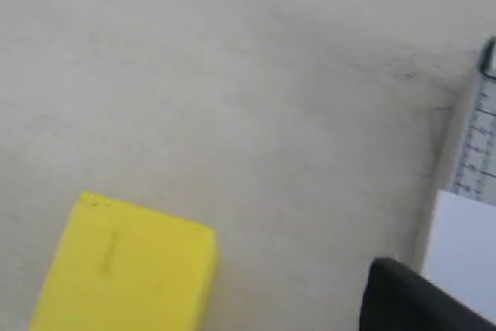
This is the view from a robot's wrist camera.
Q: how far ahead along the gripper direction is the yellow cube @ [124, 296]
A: around 0.080 m
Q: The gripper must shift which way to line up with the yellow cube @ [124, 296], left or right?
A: left
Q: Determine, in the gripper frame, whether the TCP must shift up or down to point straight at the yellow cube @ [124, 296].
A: down
